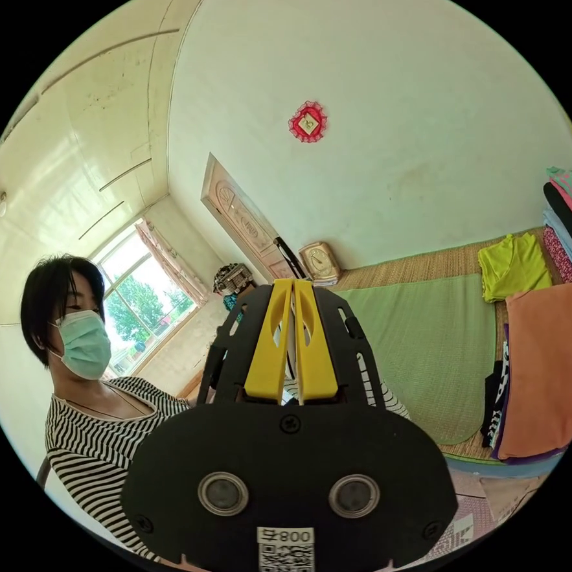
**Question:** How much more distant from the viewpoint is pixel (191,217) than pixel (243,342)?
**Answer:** 2.93 metres.

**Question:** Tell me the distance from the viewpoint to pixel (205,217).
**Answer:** 2.61 metres.

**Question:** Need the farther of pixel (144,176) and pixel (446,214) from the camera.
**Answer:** Pixel (144,176).

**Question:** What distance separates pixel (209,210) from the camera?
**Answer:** 2.36 metres.

